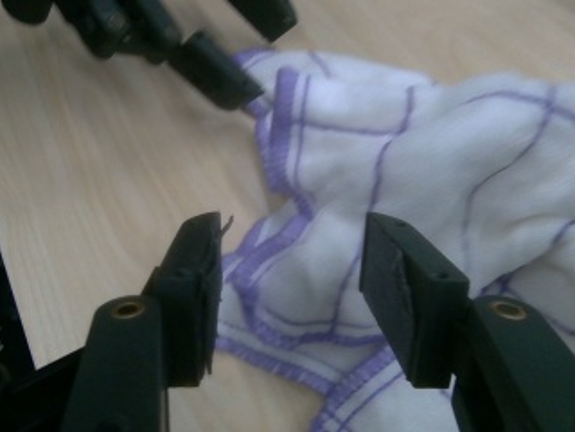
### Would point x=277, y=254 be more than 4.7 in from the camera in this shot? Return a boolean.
true

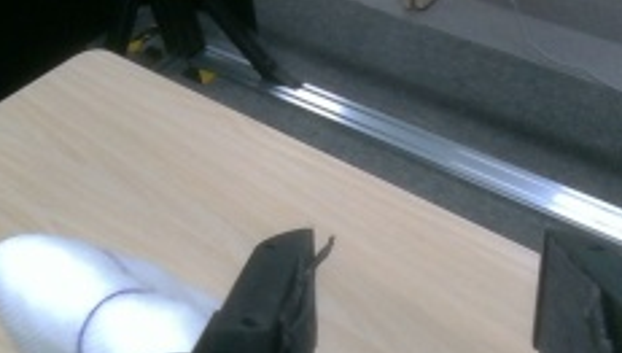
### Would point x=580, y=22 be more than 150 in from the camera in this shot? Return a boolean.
false

